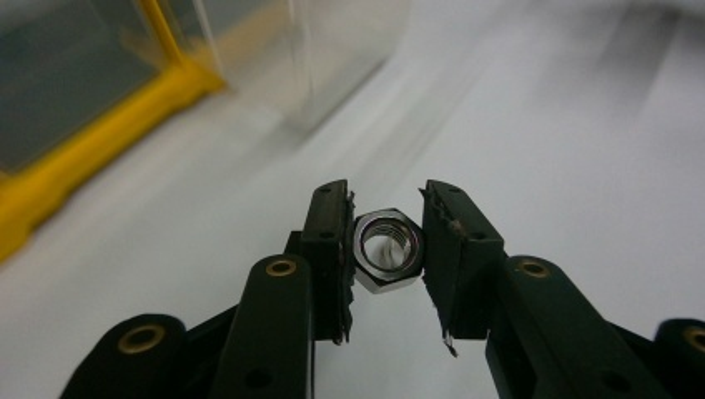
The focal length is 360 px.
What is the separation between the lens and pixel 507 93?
0.27 meters

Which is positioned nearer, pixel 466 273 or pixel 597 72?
pixel 466 273

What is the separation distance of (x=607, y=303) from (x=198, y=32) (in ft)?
0.86

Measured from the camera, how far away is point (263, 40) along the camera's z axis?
6.54 inches

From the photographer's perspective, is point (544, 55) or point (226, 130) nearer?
point (226, 130)

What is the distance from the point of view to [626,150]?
0.786 ft

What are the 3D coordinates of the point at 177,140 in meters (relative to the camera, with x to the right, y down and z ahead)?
(-0.119, -0.040, 0.244)

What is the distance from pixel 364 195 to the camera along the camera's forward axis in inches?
8.69

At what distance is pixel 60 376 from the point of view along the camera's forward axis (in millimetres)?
168

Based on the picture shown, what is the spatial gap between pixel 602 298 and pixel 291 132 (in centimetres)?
20.8

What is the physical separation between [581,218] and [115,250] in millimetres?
270

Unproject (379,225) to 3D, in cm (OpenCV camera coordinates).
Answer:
(0.7, 0.7, 9.5)

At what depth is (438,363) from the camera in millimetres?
171

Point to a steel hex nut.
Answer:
(388,250)

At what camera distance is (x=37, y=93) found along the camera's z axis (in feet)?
0.57

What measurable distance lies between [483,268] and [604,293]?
0.17 metres

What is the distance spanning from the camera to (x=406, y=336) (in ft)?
0.58

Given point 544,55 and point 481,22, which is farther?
point 481,22
